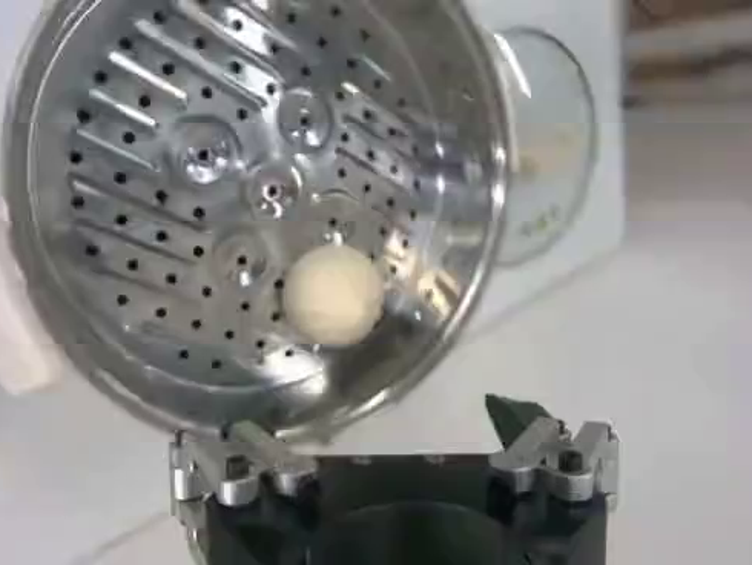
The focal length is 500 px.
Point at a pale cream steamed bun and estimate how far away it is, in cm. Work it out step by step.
Position in the image: (333, 289)
Endpoints: (333, 244), (333, 344)
Size in the image = 344 − 244 = 100 px
Actual size ≈ 6.9 cm
Depth = focal length × actual size / size in the image = 500 × 6.9 / 100 = 34.5 cm
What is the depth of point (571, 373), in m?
0.54
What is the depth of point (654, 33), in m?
1.26
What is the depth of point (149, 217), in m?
0.30
